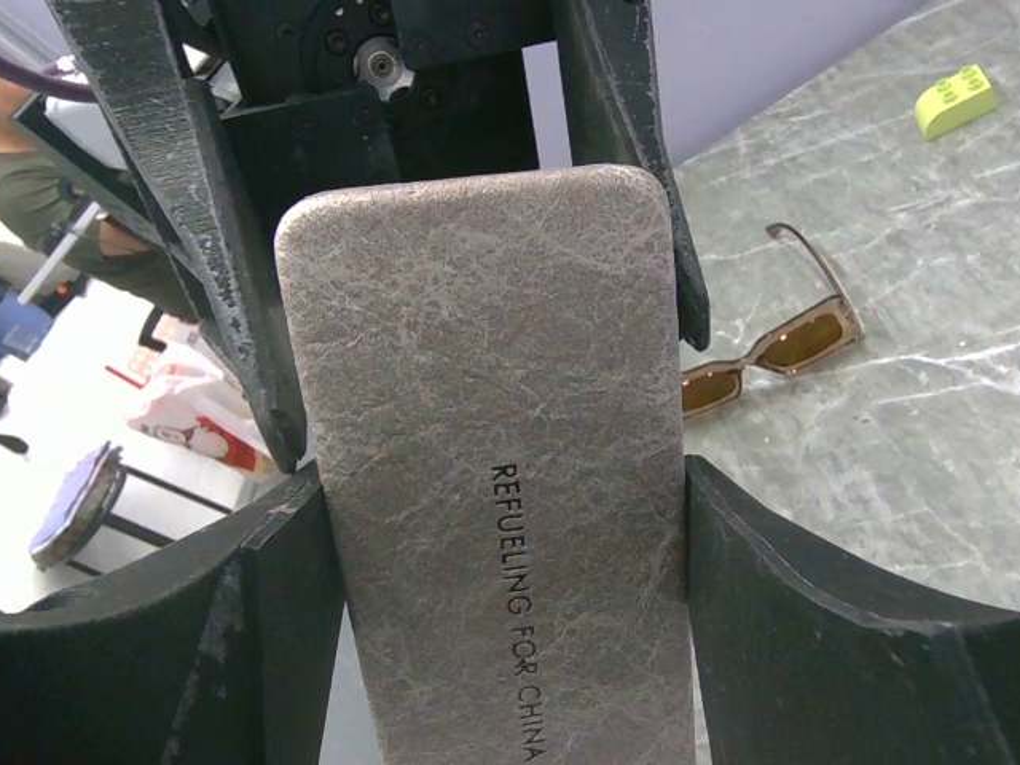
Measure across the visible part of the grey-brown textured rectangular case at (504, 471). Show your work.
Physical size ≈ 6.3 cm
Endpoints: (322, 482), (680, 462)
Size in the image = √((680 - 322)² + (482 - 462)²) = 359 px
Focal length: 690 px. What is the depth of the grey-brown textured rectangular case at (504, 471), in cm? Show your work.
Distance = focal length × physical size / size in the image = 690 × 6.3 / 359 = 12.1 cm
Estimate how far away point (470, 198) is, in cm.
10.9
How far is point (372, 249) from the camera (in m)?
0.11
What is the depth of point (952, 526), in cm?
35.0
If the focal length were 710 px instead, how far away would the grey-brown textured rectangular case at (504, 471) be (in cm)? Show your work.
Distance = focal length × physical size / size in the image = 710 × 6.3 / 359 = 12.5 cm
